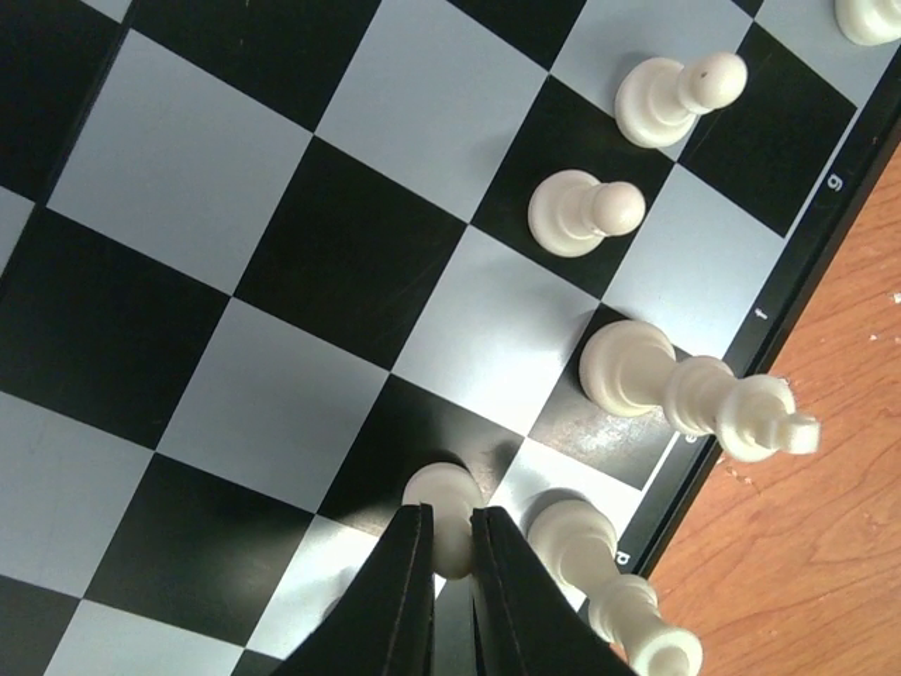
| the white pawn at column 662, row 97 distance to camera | 97 mm |
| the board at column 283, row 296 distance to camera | 98 mm |
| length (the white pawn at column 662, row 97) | 22 mm |
